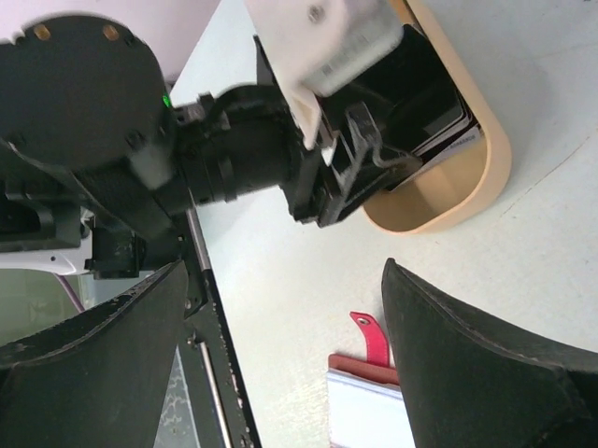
- front-most of the surface at (84, 164), the surface at (554, 308): the surface at (84, 164)
- the surface at (551, 258) camera depth: 0.249 m
- the surface at (274, 318) range from camera: 0.440 m
- farther from lens, the surface at (97, 86) or the surface at (46, 206): the surface at (46, 206)
- depth of the surface at (261, 391): 0.451 m
